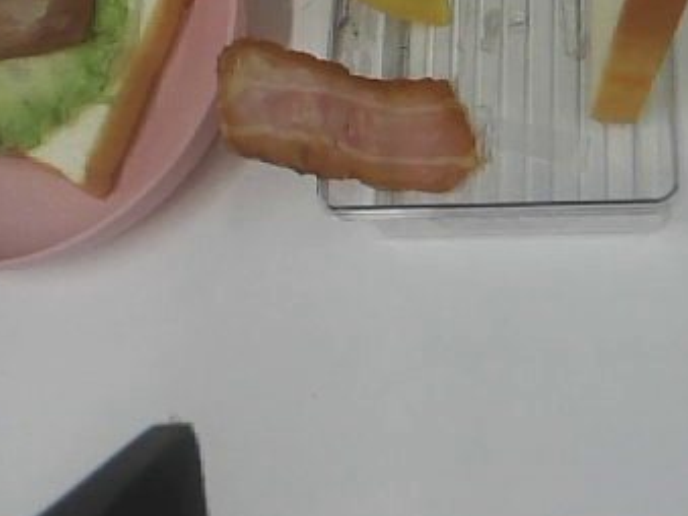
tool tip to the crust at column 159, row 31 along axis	34.1 centimeters
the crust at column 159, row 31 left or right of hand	left
